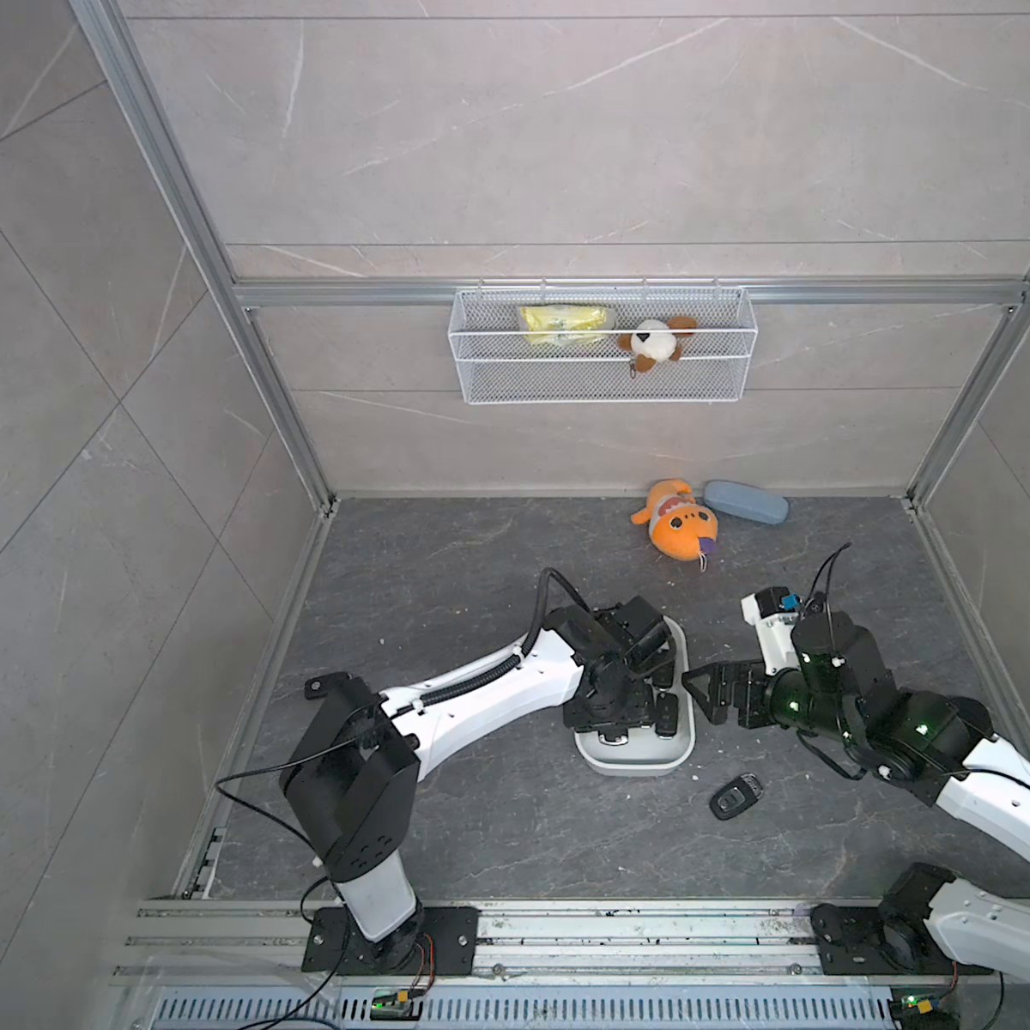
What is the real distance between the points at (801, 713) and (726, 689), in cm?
7.7
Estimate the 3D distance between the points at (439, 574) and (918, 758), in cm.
81.9
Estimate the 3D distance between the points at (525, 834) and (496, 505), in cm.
61.2
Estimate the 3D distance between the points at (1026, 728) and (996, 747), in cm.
60.0
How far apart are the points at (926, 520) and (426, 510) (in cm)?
99.9
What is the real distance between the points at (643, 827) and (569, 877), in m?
0.115
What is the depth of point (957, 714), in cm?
53.0
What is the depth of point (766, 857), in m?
0.816
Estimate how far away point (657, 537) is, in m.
1.091
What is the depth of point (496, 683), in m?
0.522
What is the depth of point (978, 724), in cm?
52.1
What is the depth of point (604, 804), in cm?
85.9
